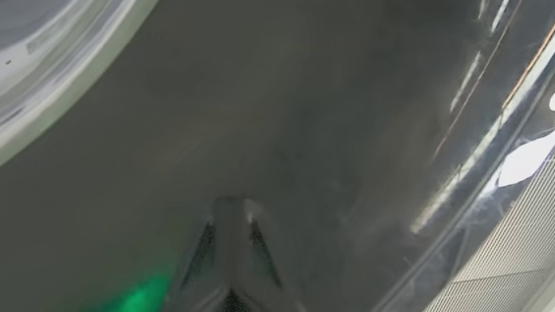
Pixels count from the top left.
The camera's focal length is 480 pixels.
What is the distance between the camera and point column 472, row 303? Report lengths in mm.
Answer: 2911 millimetres.
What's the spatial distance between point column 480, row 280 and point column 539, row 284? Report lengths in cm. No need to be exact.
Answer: 47 centimetres.
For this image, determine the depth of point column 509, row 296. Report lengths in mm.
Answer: 2921 millimetres.
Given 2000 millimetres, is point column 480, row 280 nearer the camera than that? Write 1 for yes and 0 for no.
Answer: 0
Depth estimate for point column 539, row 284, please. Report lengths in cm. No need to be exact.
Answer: 290 centimetres.
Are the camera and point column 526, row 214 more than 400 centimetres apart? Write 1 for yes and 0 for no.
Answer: 0
